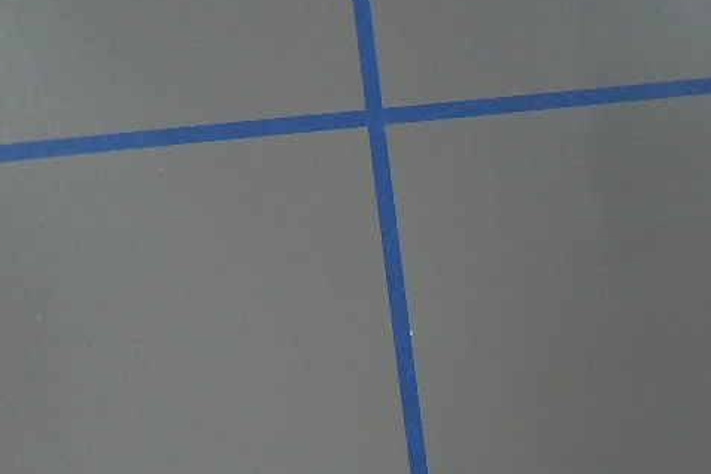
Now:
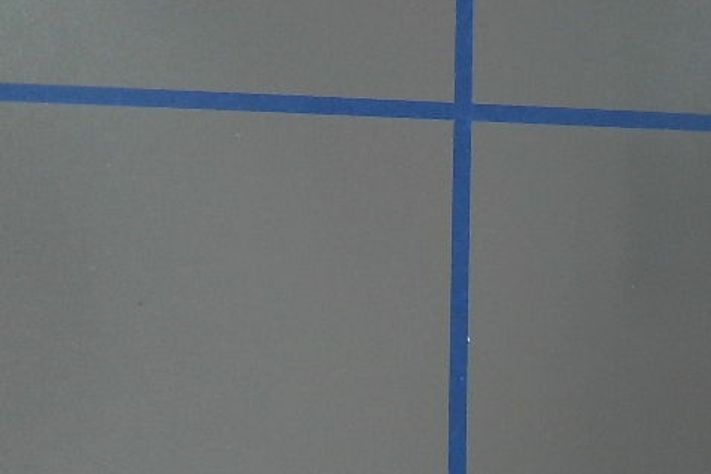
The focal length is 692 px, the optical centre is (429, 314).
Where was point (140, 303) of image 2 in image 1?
[90, 344]
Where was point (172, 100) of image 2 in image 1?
[93, 146]
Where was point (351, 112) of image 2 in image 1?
[267, 133]
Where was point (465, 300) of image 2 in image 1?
[403, 296]
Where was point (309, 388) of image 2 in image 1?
[264, 402]
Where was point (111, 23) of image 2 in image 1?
[25, 80]
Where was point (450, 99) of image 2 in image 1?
[361, 107]
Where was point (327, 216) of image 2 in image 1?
[258, 236]
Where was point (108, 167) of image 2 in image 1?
[41, 218]
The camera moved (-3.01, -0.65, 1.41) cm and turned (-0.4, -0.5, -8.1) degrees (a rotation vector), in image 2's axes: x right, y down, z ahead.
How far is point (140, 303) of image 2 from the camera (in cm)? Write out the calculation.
In image 1: (90, 344)
Lens distortion: small
Corrected for the turn = (90, 344) rotated by (0.4, 0.5, 8.1) degrees = (97, 292)
Shift in x = 97 - 140 = -43 px
Pixels from centre = 97 - 429 = -332 px
Depth = (focal length × move right - pixels from centre × move ahead) / shift = (692 × (-3.01) - (-332) × 1.41) / (-43) = (-2082.92 - (-468.12)) / (-43) = -1614.8 / (-43) = 37.6 cm
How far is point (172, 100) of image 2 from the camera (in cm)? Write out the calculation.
In image 1: (93, 146)
Lens distortion: small
Corrected for the turn = (93, 146) rotated by (0.4, 0.5, 8.1) degrees = (127, 96)
Shift in x = 127 - 172 = -45 px
Pixels from centre = 127 - 429 = -302 px
Depth = (focal length × move right - pixels from centre × move ahead) / shift = (692 × (-3.01) - (-302) × 1.41) / (-45) = (-2082.92 - (-425.82)) / (-45) = -1657.1 / (-45) = 36.8 cm
